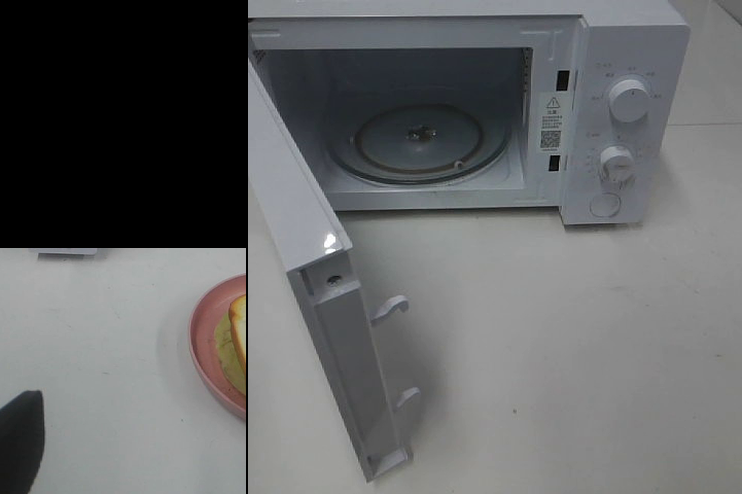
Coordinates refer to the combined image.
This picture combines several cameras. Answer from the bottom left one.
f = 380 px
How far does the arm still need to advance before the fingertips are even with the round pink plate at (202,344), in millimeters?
285

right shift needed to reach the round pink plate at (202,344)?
Yes.

